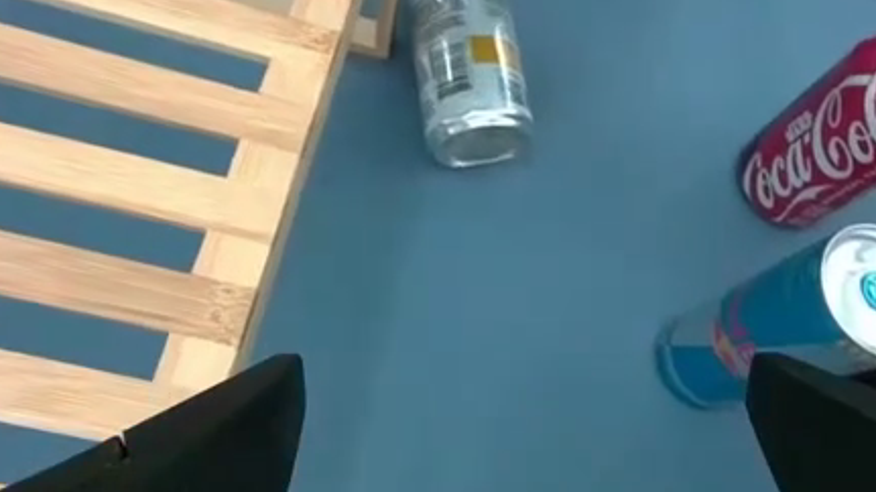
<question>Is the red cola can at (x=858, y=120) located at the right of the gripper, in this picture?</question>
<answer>Yes.</answer>
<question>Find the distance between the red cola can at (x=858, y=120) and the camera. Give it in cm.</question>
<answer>About 30.9 cm.</answer>
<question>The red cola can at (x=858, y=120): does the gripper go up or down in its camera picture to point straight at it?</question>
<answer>Up.</answer>
